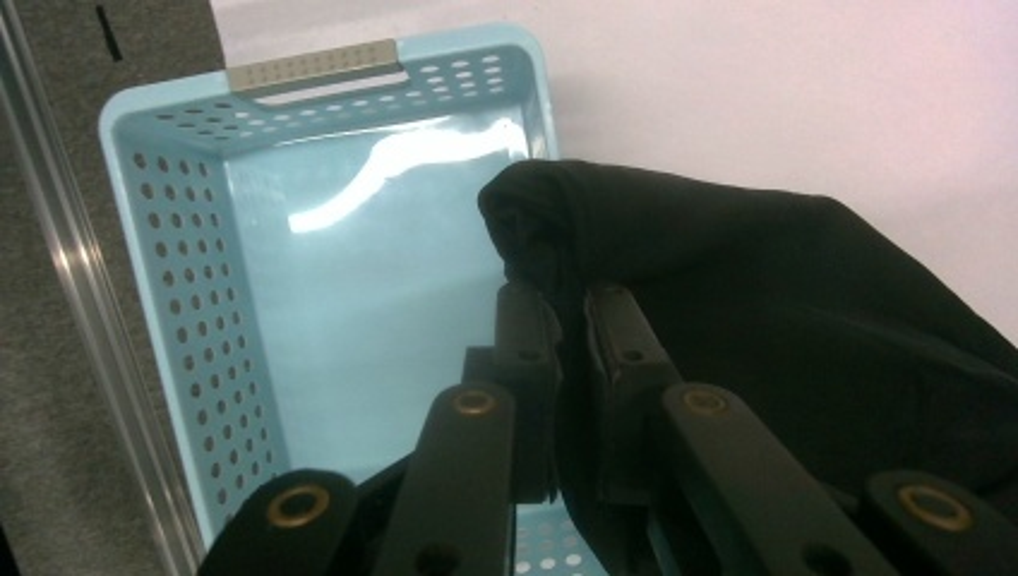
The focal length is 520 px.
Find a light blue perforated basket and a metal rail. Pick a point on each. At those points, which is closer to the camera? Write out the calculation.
Light blue perforated basket: at (358, 265), depth ≈ 32.6 cm
Metal rail: at (92, 301), depth ≈ 100.5 cm
Depths: 32.6 < 100.5
Closer to the camera: light blue perforated basket
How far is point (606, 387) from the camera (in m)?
0.079
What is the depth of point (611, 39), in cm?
31.3
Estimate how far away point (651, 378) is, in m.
0.078
